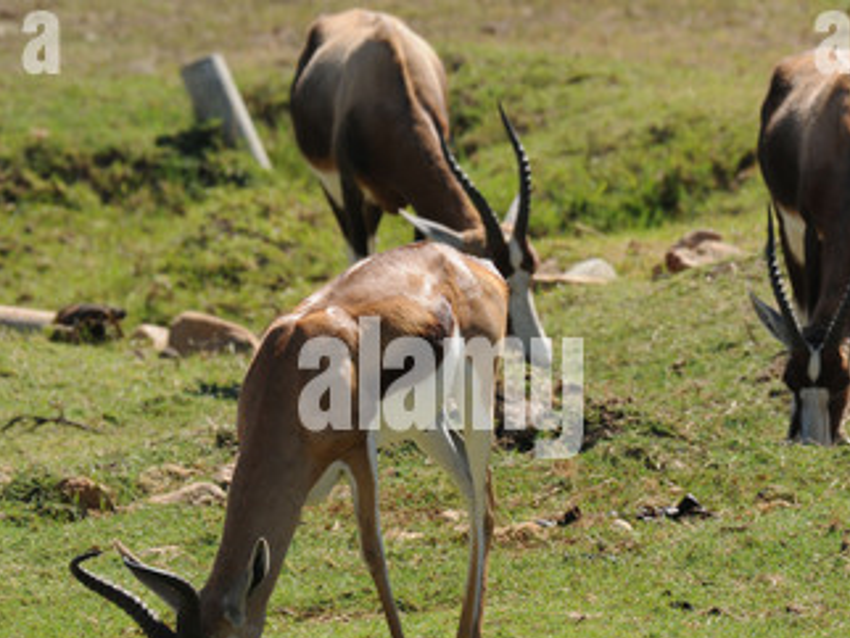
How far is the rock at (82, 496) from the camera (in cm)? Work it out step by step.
Edge pixels: (59, 481), (113, 509)
Real size ≈ 35.3 cm
Apparent size = √((113 − 59)² + (509 − 481)²) = 61 px
Focal length ≈ 1750 px
Depth = focal length × real size / apparent size = 1750 × 35.3 / 61 = 1012.7 cm
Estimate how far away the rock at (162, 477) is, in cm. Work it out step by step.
Edge pixels: (135, 484), (195, 471)
Real size ≈ 36.3 cm
Apparent size = √((195 − 135)² + (484 − 471)²) = 61 px
Depth = focal length × real size / apparent size = 1750 × 36.3 / 61 = 1041.4 cm
